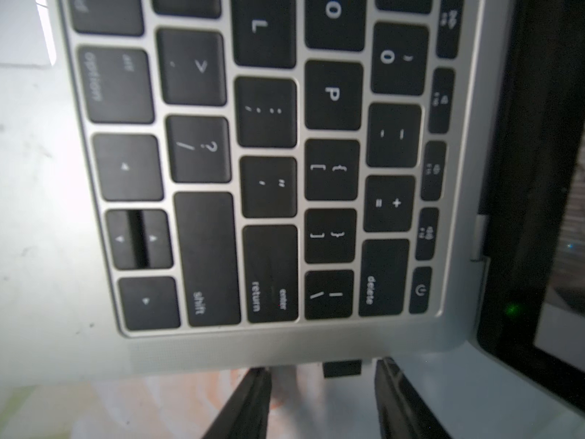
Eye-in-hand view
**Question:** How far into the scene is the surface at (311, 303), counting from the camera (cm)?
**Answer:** about 8.2 cm

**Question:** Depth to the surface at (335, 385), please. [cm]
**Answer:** about 9.9 cm

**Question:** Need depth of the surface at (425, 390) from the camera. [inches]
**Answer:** about 4.0 in

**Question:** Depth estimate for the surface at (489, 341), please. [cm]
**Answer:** about 8.0 cm

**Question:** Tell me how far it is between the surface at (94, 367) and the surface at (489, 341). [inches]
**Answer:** about 5.3 in

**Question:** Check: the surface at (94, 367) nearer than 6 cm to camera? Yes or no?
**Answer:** no

